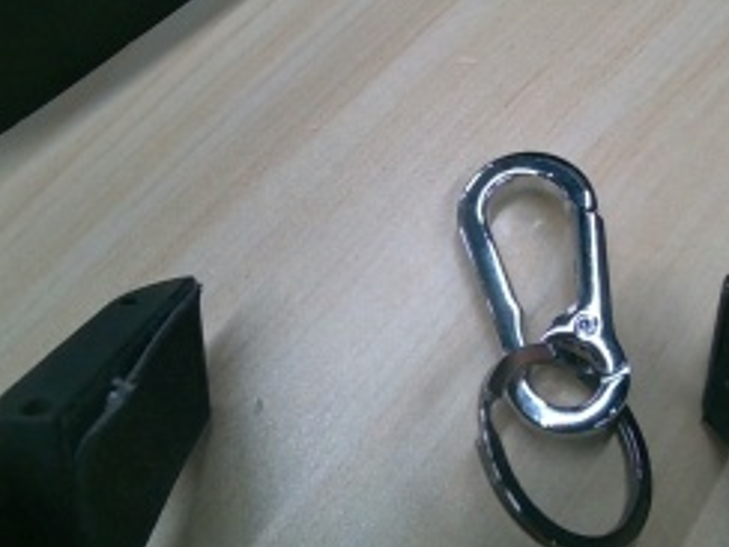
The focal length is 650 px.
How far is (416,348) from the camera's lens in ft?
0.350

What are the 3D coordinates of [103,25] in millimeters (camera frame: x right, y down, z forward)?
(-51, -48, 128)

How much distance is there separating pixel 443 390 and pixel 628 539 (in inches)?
1.35

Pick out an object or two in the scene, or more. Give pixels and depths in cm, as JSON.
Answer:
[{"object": "carabiner clip", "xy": [545, 297], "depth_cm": 11.0}]

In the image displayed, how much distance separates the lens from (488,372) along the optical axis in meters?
0.103

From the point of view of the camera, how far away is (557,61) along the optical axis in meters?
0.132

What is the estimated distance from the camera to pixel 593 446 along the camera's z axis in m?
0.099

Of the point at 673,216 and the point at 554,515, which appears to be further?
the point at 673,216

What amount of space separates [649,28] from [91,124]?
11.7 centimetres

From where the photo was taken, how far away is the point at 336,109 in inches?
5.03

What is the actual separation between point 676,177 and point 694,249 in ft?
0.050

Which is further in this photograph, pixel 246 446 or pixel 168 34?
pixel 168 34

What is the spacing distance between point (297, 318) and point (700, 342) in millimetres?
68

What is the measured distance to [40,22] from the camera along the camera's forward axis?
0.117m

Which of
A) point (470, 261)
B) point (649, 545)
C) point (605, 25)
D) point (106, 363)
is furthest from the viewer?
point (605, 25)

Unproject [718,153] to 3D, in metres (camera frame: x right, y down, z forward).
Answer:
(0.068, -0.023, 0.122)

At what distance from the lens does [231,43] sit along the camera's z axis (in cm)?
13.6

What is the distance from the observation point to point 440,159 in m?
0.122
